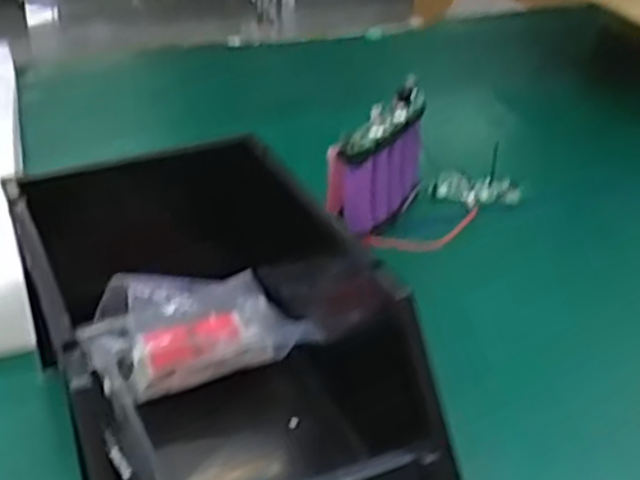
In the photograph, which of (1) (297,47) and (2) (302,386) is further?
(1) (297,47)

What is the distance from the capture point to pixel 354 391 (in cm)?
45.2

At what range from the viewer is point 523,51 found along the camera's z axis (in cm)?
112.6

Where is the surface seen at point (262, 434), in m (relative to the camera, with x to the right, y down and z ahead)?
(-0.033, 0.113, 0.468)

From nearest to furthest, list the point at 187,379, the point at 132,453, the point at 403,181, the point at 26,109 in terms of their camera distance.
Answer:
the point at 132,453 < the point at 187,379 < the point at 403,181 < the point at 26,109

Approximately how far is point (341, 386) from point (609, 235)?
0.657 meters

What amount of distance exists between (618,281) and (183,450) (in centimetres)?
72.1

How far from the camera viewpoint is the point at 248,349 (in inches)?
18.02

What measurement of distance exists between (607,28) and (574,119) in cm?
11.7

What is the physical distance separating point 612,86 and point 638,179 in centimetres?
11.8

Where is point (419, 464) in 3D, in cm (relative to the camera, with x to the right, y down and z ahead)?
(4.4, 9.9, 35.6)

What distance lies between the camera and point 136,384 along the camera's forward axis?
449 millimetres

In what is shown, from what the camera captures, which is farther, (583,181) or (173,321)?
(583,181)

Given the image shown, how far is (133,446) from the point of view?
40.7 centimetres

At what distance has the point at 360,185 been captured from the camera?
591 millimetres

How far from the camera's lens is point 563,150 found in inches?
41.43

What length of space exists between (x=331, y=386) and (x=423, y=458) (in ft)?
0.381

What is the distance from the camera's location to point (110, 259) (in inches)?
22.36

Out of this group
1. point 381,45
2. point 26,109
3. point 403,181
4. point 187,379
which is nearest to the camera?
point 187,379

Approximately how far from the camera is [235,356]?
0.449m

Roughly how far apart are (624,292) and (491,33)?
0.427 meters

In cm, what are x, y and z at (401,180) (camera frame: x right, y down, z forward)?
(6.3, -4.6, 62.9)

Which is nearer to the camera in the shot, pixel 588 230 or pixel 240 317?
pixel 240 317
